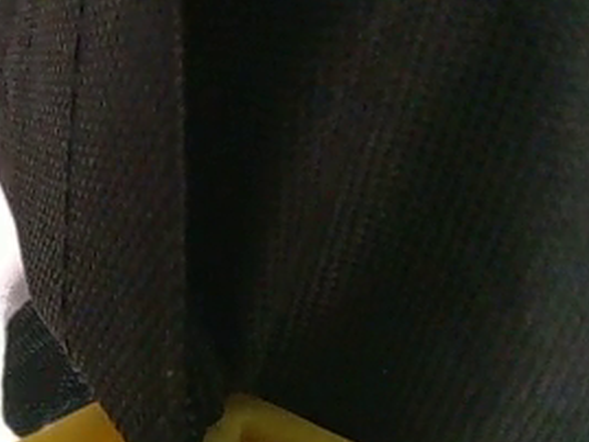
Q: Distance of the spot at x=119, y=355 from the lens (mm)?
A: It's roughly 73 millimetres from the lens.
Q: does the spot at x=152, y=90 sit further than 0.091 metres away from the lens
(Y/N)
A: N
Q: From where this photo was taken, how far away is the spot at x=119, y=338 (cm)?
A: Estimated at 7.3 centimetres.
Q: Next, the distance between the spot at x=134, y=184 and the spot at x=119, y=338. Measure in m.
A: Just about 0.013 metres.
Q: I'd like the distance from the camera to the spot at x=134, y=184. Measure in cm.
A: It's 7.0 centimetres away.
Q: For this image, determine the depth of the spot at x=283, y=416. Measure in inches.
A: It's roughly 3.4 inches from the lens.
